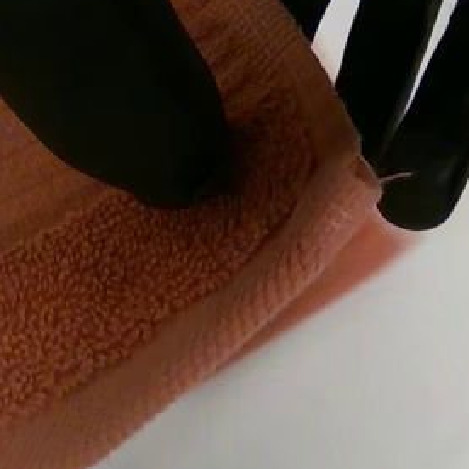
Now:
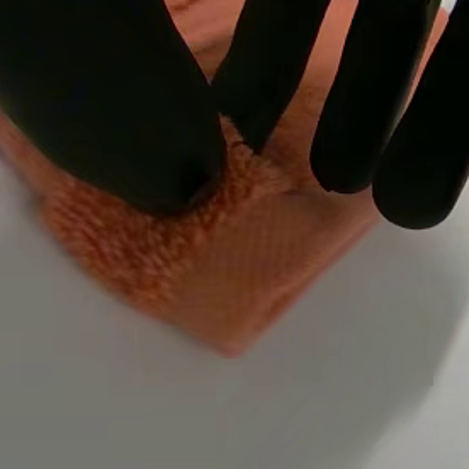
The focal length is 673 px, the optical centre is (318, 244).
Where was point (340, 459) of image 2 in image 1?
out of view
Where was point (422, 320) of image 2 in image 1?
[255, 460]
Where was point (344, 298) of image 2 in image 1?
[206, 442]
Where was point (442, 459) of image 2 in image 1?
out of view
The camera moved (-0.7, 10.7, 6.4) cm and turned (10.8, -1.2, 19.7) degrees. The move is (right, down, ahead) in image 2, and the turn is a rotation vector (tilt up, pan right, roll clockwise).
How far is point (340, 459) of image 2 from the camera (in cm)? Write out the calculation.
Match in image 1: out of view, so can't triangulate
Estimated depth ≈ 12.7 cm
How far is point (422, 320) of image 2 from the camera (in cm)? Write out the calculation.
Match in image 1: (255, 460)
Lens distortion: small
Without the rotation = (255, 460) rotated by (-10.8, 1.2, -19.7) degrees = (370, 615)
Disparity in y = 615 - 320 = 295 px
Pixels from centre = 615 - 244 = 371 px
Depth = (focal length · move down - pixels from centre · move ahead) / disparity = (673 · 10.7 - 371 · 6.4) / 295 = (7201.1 - 2374.4) / 295 = 4826.7 / 295 = 16.4 cm
